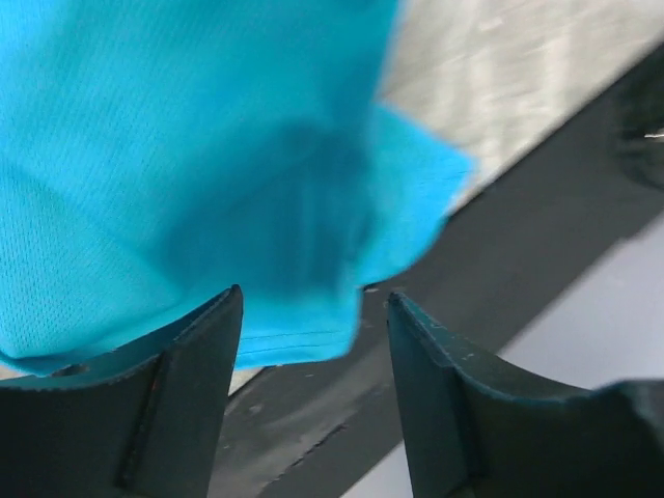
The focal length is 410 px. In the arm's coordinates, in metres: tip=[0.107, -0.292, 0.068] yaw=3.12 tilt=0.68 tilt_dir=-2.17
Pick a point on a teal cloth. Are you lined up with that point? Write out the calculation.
Teal cloth: at (324, 197)
Going straight down, the gripper lands at: (280, 261)
Offset right in the image ≈ 0.022 m
Offset up in the image ≈ 0.028 m
Image right, in the arm's axes = (cos(yaw), sin(yaw)) = (cos(3.12), sin(3.12)) = (-1.000, 0.022)
Image up, in the arm's axes = (-sin(yaw), cos(yaw)) = (-0.022, -1.000)
Move = offset right · image right + offset up · image up = 0.022 · (-1.000, 0.022) + 0.028 · (-0.022, -1.000) = (-0.023, -0.028) m
Target = tip + move = (0.107, -0.292) + (-0.023, -0.028) = (0.084, -0.320) m
Distance to move = √((-0.023)² + (-0.028)²) = 0.036 m
Lined up (within 0.02 m)? 0.036 ≥ 0.02, so no
